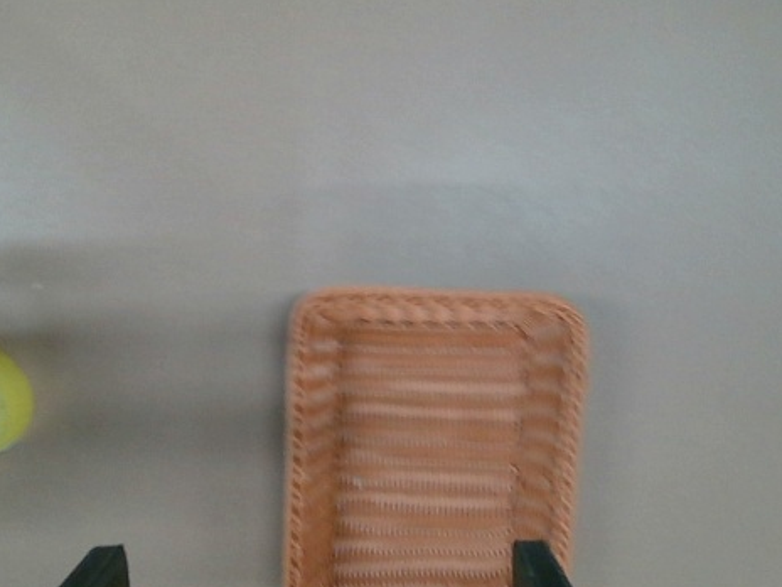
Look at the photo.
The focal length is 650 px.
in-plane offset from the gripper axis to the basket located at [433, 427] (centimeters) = 7.8 to the right / 9.1 down
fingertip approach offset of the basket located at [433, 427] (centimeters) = 42.3
